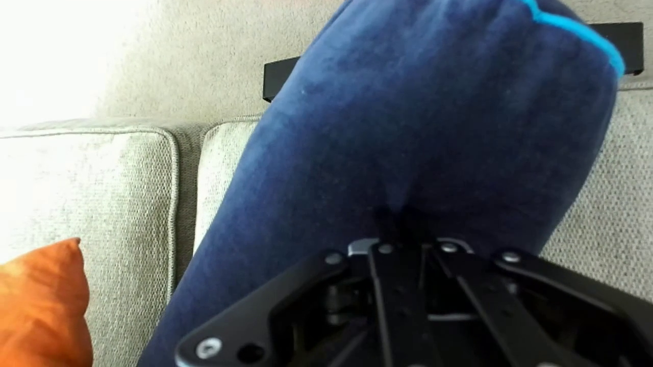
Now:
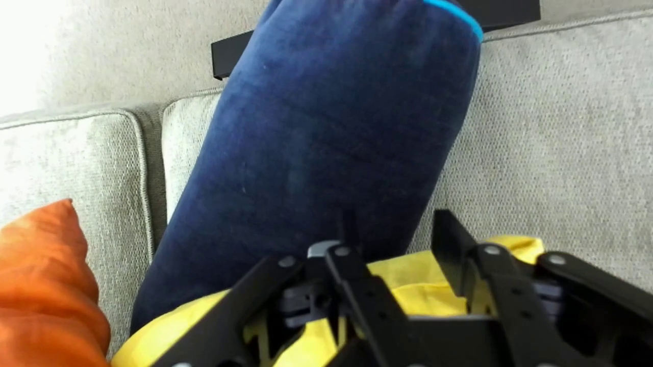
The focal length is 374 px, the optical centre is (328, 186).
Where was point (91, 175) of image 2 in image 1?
[118, 197]
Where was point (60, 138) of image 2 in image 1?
[92, 153]
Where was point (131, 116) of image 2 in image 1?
[169, 137]
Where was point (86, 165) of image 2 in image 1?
[115, 186]
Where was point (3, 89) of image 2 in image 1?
[61, 91]
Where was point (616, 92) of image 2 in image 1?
out of view
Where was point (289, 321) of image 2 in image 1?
on the gripper
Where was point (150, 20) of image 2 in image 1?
[207, 36]
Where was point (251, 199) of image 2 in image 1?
hidden
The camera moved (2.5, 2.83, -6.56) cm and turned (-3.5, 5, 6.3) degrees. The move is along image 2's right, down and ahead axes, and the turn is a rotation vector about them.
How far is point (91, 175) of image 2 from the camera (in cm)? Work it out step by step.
In image 1: (118, 197)
Lens distortion: small
Without the rotation = (118, 197) rotated by (3.5, -5, -6.3) degrees = (75, 200)
Parallax in y = 200 - 175 = 25 px
Pixels from centre = 200 - 186 = 14 px
Depth = (focal length * move down - pixels from centre * move ahead) / parallax = (374 * 2.83 - 14 * (-6.56)) / 25 = (1058.42 - (-91.84)) / 25 = 1150.26 / 25 = 46.0 cm
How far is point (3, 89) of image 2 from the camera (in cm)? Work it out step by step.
In image 1: (61, 91)
Lens distortion: small
Without the rotation = (61, 91) rotated by (3.5, -5, -6.3) degrees = (-8, 93)
Parallax in x = -8 - 3 = -11 px
Pixels from centre = -8 - 328 = -336 px
Depth = (focal length * move right - pixels from centre * move ahead) / parallax = (374 * 2.5 - (-336) * (-6.56)) / (-11) = (935 - 2204.16) / (-11) = -1269.16 / (-11) = 115.4 cm
